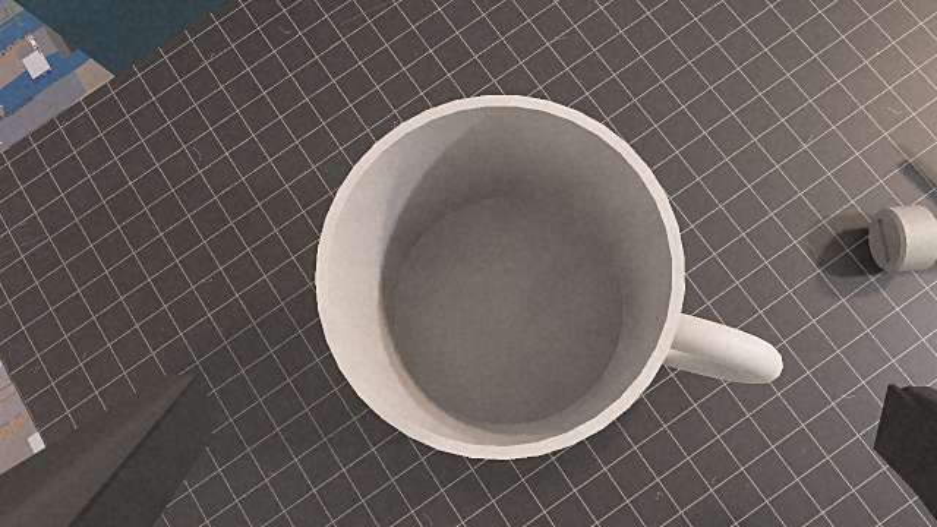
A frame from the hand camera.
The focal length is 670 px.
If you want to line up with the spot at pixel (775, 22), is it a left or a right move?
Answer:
Hmm, right.
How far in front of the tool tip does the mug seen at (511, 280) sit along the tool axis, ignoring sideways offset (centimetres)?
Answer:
Around 14.6 centimetres forward.
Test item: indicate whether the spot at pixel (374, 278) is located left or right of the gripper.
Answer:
Should be left.
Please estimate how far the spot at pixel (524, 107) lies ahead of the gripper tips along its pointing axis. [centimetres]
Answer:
Roughly 8.6 centimetres.
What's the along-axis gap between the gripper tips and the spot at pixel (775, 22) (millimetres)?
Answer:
193 millimetres along the approach axis.
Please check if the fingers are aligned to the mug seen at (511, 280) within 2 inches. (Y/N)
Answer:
Y
